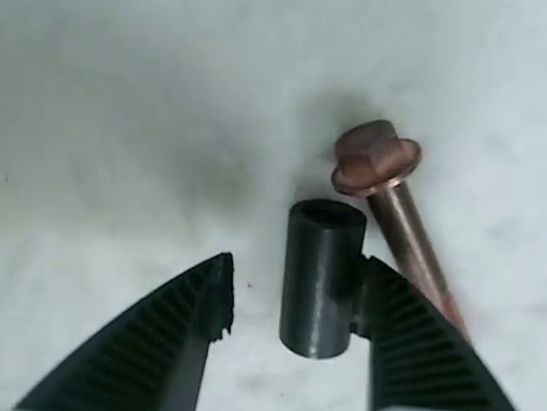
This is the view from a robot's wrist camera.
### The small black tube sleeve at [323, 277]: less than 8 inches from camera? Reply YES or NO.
YES

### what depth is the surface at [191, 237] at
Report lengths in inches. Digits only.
5.2

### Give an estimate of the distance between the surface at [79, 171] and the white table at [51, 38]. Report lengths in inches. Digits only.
1.2

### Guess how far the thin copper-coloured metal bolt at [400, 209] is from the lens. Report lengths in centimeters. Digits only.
12.4

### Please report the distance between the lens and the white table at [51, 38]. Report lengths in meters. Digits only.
0.115

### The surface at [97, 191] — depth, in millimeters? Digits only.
127

